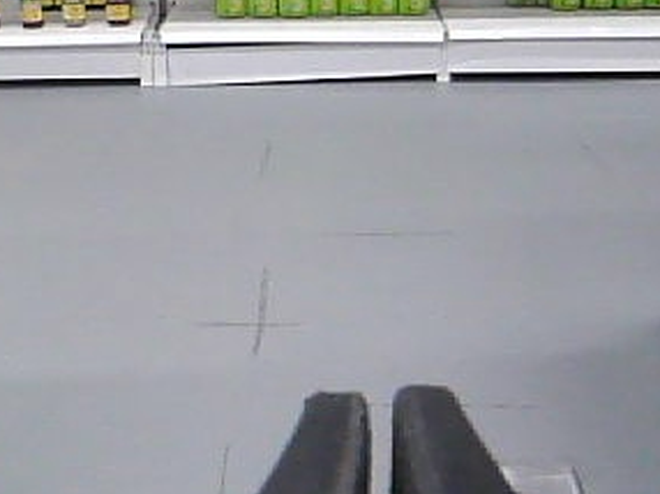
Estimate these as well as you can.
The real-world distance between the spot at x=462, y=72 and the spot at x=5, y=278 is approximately 5 feet.
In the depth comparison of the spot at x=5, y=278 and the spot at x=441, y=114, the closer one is the spot at x=5, y=278.
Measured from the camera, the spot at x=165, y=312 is 7 feet away.
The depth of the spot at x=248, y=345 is 7 feet.
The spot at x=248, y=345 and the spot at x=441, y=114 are 4 feet apart.
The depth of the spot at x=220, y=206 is 9 feet.
